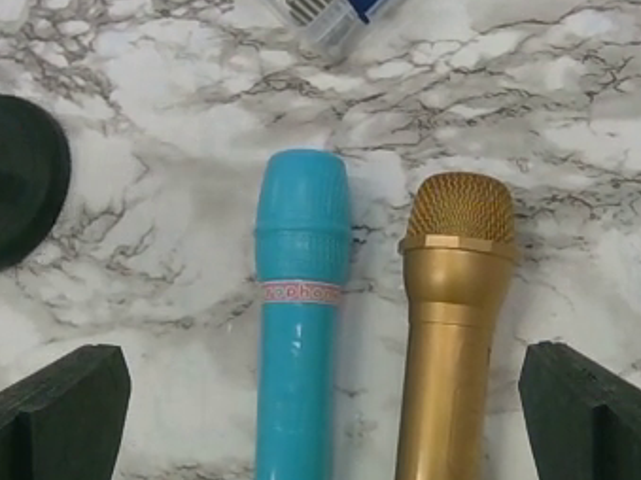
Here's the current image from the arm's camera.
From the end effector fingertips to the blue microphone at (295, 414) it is 17 centimeters.
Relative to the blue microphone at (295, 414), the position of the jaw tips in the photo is higher.
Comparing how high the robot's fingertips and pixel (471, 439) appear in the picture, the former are higher.
